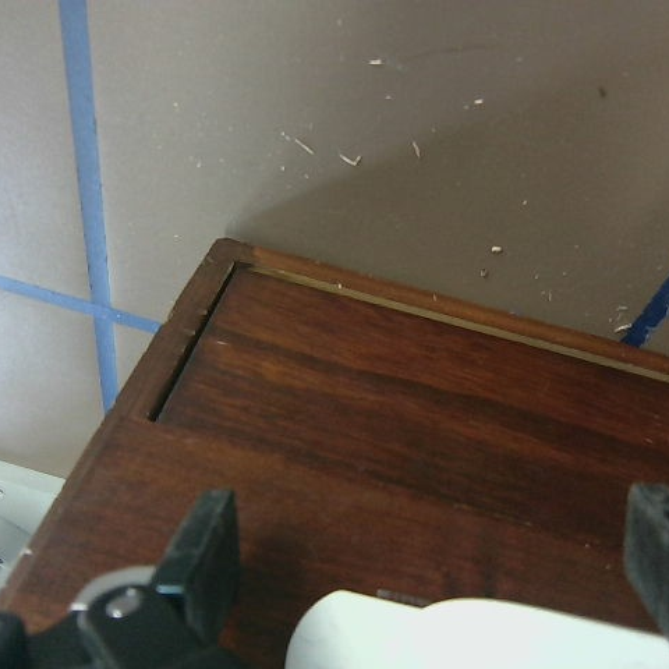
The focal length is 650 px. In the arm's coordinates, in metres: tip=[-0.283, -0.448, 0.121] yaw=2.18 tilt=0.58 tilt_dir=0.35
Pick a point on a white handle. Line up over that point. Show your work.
White handle: at (485, 634)
Where the gripper would land: (471, 211)
Offset right in the image ≈ 0.018 m
Offset up in the image ≈ -0.048 m
Image right, in the arm's axes = (cos(yaw), sin(yaw)) = (cos(2.18), sin(2.18)) = (-0.572, 0.820)
Image up, in the arm's axes = (-sin(yaw), cos(yaw)) = (-0.820, -0.572)
Move = offset right * image right + offset up * image up = 0.018 * (-0.572, 0.820) + (-0.048) * (-0.820, -0.572) = (0.029, 0.042) m
Target = tip + move = (-0.283, -0.448) + (0.029, 0.042) = (-0.254, -0.406) m
Distance to move = sqrt(0.029^2 + 0.042^2) = 0.051 m
Lined up before moving (within 0.02 m)? 0.051 >= 0.02, so no
